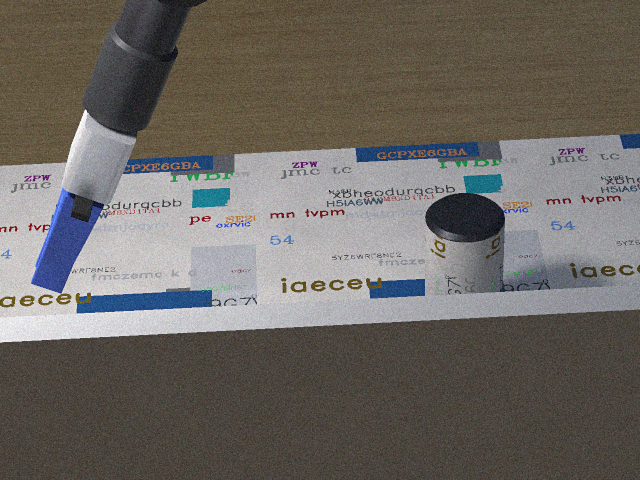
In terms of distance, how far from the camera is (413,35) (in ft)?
10.623

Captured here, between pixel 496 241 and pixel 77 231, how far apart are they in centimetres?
39.4

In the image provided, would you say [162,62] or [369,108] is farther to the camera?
[369,108]

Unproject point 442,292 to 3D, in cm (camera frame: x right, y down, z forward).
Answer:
(10.3, 4.4, 159.4)

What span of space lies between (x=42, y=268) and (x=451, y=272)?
1.228 ft

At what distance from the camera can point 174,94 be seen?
10.226ft

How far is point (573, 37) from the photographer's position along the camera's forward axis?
3.216 m

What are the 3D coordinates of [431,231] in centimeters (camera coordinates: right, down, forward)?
(9.2, -0.7, 156.8)

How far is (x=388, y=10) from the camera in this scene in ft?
10.846

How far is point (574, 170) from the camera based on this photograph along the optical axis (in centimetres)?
182.9

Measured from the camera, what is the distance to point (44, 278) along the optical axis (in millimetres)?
1368

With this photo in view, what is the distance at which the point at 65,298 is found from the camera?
5.576 feet

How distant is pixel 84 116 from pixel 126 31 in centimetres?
8.7

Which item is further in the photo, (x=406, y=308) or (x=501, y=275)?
(x=501, y=275)

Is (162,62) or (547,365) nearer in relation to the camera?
(547,365)

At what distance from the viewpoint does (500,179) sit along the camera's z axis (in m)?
1.821

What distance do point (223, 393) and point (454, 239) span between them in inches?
22.77
